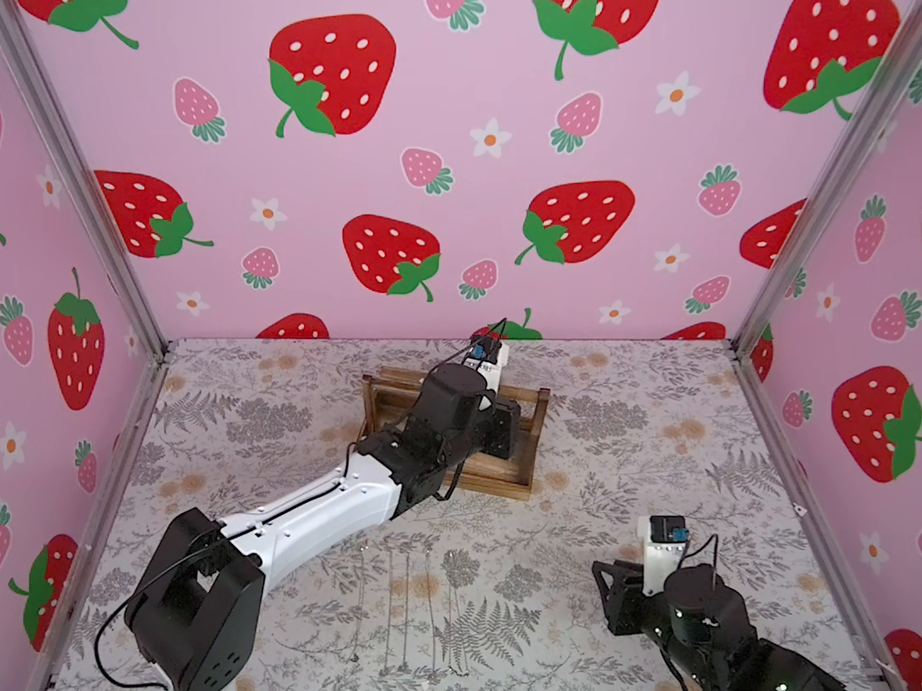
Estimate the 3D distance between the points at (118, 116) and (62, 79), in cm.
8.0
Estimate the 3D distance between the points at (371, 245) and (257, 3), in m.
0.402
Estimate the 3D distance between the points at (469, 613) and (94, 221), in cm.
86.5
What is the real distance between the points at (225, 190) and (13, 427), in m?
0.485
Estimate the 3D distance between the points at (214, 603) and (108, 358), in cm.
78.2
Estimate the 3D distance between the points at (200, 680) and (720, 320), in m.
1.155
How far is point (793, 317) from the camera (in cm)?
111.8
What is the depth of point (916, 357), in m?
0.846
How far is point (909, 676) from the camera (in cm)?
86.5
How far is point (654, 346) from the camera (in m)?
1.240
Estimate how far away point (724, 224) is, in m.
1.067
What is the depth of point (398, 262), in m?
1.133
